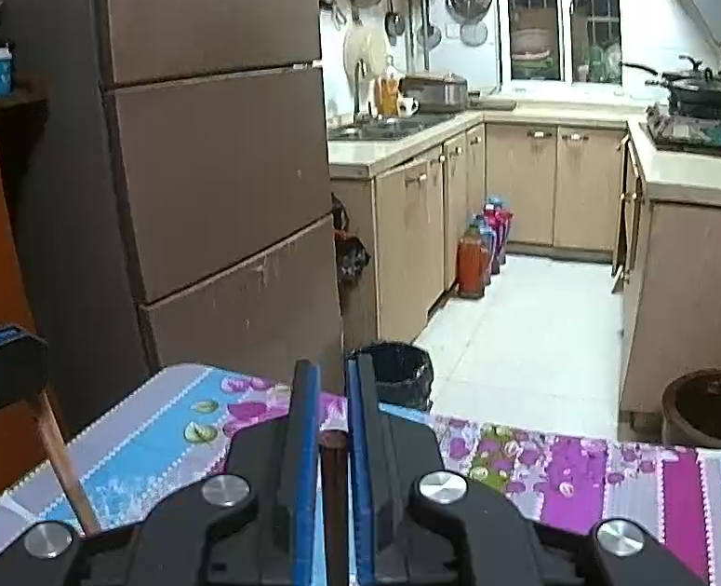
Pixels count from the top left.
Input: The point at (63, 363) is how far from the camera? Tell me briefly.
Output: The point at (63, 363) sits about 1.11 metres away.
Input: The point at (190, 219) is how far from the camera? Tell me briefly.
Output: The point at (190, 219) sits about 0.92 metres away.
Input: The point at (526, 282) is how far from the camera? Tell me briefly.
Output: The point at (526, 282) sits about 2.78 metres away.
